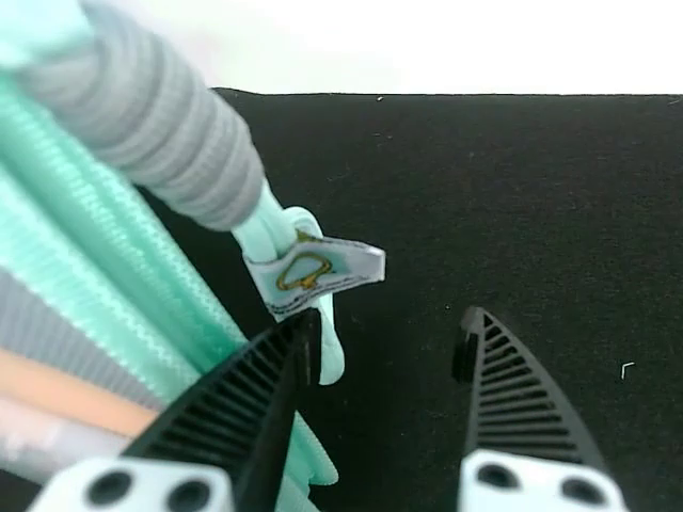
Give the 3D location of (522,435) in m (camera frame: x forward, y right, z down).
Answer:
(0.092, 0.032, 0.034)

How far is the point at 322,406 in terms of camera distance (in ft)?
0.684

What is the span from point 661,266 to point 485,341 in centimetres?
14.4

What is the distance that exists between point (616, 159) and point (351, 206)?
0.445 feet

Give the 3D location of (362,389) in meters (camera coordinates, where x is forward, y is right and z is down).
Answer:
(0.211, 0.004, 0.059)

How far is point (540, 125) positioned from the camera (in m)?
0.259

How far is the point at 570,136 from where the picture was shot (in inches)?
9.96

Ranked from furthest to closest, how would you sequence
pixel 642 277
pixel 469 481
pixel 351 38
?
pixel 351 38 > pixel 642 277 > pixel 469 481

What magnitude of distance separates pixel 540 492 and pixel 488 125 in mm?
224

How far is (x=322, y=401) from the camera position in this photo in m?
0.210

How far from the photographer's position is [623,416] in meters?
0.183

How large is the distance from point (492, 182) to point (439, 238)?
0.041 metres

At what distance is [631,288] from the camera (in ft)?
0.705

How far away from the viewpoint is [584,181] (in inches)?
9.48

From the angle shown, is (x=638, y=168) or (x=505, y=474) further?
(x=638, y=168)

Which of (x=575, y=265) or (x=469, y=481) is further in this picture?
(x=575, y=265)

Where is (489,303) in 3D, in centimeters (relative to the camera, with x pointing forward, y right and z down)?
(22.0, 6.2, 2.2)

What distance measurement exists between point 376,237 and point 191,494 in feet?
0.607

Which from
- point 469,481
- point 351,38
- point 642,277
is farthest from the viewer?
point 351,38

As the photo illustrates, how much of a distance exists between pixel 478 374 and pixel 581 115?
0.202 metres

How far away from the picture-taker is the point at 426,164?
0.859ft

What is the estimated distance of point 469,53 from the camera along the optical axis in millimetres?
282

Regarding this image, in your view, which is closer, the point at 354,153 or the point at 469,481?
the point at 469,481
